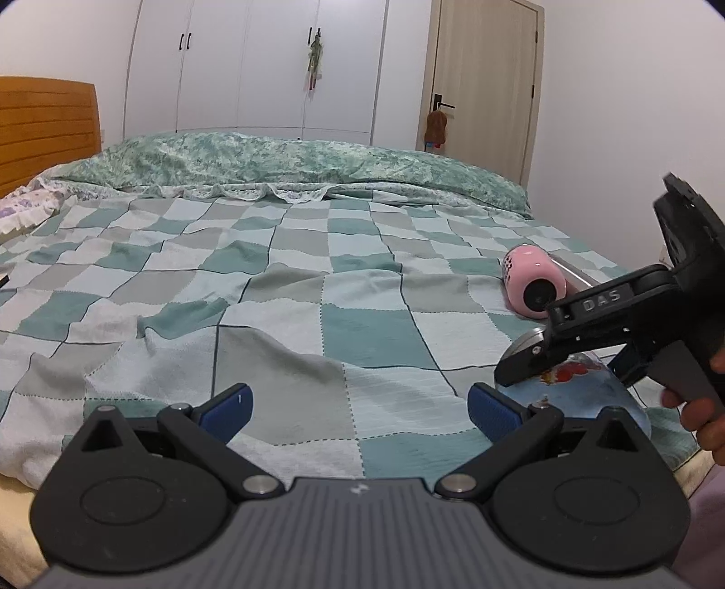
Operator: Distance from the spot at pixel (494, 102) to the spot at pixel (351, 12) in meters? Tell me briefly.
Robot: Best guess: 1.17 m.
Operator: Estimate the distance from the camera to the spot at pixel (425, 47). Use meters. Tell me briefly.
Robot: I'd estimate 1.75 m.
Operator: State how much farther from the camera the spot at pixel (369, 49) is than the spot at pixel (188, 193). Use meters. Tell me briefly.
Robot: The spot at pixel (369, 49) is 0.95 m farther back.
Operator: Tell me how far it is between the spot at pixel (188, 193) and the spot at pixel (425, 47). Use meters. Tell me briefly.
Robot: Around 1.92 m, point to point.
